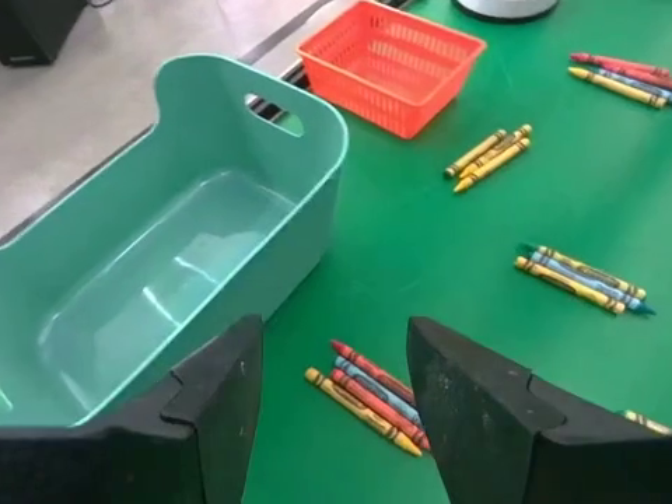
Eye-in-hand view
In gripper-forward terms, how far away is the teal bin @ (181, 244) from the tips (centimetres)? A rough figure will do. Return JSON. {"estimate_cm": 29}
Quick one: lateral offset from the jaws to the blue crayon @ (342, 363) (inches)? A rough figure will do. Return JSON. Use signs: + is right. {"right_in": 1}
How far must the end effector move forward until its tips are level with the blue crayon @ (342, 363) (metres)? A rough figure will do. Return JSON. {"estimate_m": 0.19}
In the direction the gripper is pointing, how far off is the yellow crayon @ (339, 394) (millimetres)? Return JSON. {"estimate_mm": 169}
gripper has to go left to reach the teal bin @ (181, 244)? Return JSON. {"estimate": true}
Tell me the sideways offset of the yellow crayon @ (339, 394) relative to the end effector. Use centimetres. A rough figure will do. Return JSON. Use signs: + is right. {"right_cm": 2}
